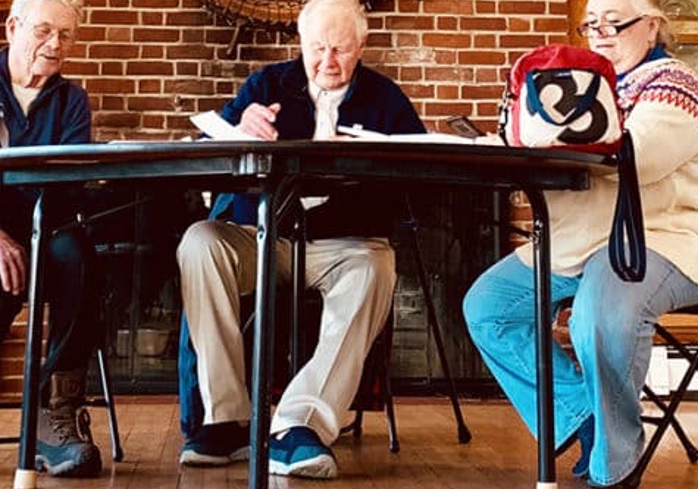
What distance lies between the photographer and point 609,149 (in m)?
2.04

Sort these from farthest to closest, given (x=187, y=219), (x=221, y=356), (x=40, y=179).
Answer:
(x=187, y=219), (x=221, y=356), (x=40, y=179)

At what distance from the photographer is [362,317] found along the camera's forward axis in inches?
93.6

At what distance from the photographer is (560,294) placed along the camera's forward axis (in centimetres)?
247

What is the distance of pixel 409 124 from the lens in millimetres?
2700

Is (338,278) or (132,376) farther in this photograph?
(132,376)

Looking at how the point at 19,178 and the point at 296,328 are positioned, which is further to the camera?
the point at 296,328

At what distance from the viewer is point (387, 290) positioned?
246 cm

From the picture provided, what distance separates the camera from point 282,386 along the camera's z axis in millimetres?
3234

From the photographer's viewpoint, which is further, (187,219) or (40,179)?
(187,219)

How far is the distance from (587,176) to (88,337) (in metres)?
1.10

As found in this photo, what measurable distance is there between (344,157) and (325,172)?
0.04 metres

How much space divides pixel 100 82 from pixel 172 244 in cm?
93

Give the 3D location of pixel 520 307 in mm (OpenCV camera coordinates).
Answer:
(376, 139, 2438)

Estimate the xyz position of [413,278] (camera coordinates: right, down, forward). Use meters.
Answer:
(0.24, 0.13, 4.10)

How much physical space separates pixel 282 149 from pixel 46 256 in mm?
658

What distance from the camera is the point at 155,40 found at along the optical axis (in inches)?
164

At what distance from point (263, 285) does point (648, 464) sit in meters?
1.21

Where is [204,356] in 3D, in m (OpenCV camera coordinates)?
(-0.31, 0.24, 2.37)

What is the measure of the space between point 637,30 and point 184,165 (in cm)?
108

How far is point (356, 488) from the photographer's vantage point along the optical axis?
2184 millimetres

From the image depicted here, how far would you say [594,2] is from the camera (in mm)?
2410

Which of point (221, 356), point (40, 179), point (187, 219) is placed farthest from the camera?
point (187, 219)
